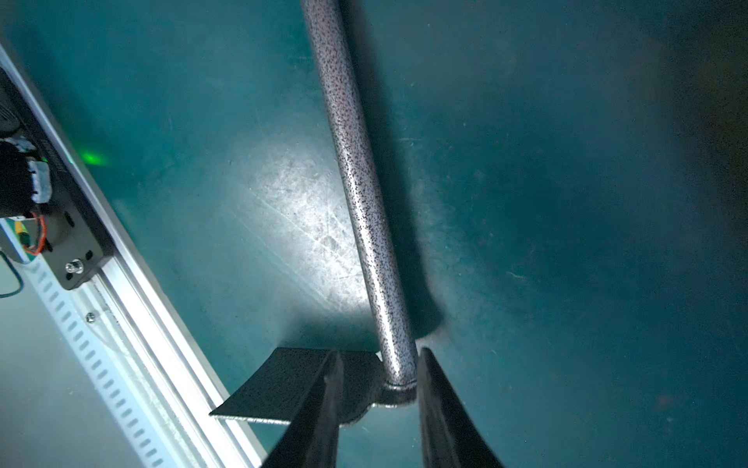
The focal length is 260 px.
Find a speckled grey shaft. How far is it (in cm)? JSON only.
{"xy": [325, 31], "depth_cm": 15.3}
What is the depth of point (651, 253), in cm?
15.2
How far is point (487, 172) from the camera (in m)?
0.165
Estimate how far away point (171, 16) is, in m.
0.197
